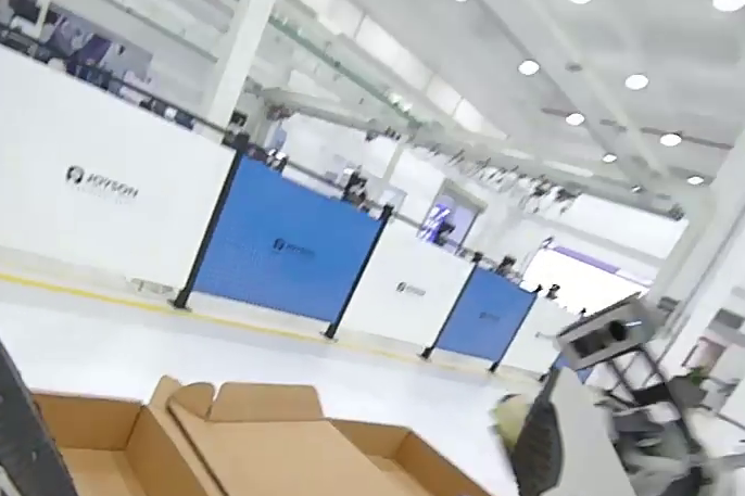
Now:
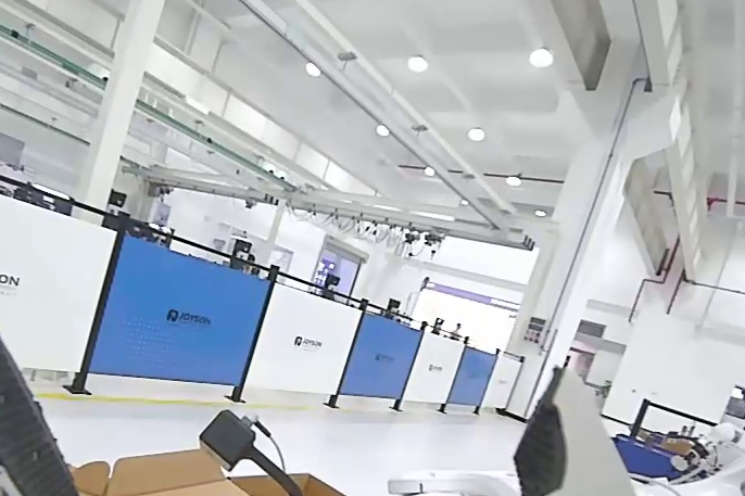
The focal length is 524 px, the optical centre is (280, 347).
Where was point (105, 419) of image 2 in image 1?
[205, 339]
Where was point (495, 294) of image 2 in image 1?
[625, 265]
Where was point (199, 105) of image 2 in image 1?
[331, 25]
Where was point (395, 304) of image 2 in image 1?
[510, 261]
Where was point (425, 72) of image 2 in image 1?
[588, 4]
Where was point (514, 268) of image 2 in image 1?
[652, 239]
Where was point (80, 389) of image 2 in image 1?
[183, 305]
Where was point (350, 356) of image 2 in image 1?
[453, 310]
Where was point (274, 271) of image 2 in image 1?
[387, 211]
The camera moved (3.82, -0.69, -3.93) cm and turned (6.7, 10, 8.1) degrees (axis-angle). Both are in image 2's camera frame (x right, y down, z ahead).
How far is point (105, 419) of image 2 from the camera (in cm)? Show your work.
Same point in image 1: (205, 339)
Lens distortion: small
With the camera's turn undone = (205, 339) rotated by (-6.7, -10, -8.1) degrees = (112, 419)
Disparity in x = 112 - 105 = 7 px, too small to triangulate
Estimated depth: about 302.2 cm
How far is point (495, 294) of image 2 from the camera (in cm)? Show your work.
Same point in image 1: (625, 265)
Lens distortion: too large to triangulate
Estimated depth: about 730.5 cm
